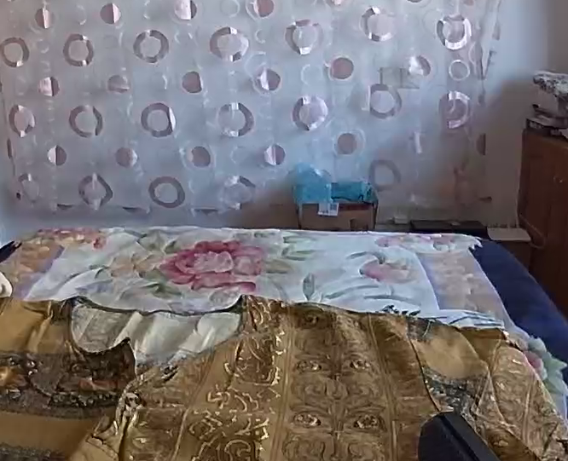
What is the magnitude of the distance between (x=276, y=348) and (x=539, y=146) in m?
1.949

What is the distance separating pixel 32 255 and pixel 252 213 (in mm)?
1100

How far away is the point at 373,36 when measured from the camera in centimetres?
205.8

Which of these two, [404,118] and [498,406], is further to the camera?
[404,118]

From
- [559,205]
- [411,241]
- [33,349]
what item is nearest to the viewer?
[33,349]

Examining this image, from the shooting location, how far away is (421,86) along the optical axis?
2.111m

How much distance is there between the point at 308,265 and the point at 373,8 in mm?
1210

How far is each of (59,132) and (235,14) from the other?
0.908m

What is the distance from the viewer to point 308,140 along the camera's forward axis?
219.3cm

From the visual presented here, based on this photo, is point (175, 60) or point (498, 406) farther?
point (175, 60)

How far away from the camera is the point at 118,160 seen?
2.207m

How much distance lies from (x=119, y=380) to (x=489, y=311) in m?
0.957

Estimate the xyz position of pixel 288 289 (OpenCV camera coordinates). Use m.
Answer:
(0.012, 0.136, 1.250)

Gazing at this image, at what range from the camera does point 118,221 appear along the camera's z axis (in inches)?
90.06

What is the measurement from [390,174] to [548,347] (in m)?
1.325

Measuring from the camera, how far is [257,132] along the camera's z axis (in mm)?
2182

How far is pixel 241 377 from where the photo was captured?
16.01 inches

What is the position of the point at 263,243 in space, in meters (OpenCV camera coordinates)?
(-0.056, 0.036, 1.529)

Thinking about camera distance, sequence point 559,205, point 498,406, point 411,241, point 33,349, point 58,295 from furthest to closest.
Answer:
point 559,205 → point 411,241 → point 58,295 → point 33,349 → point 498,406

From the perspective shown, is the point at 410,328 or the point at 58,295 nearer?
the point at 410,328

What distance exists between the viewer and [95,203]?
7.417ft

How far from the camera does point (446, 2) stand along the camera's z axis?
2.003m

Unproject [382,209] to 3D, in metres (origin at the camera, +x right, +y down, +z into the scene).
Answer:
(0.416, -0.092, 2.249)
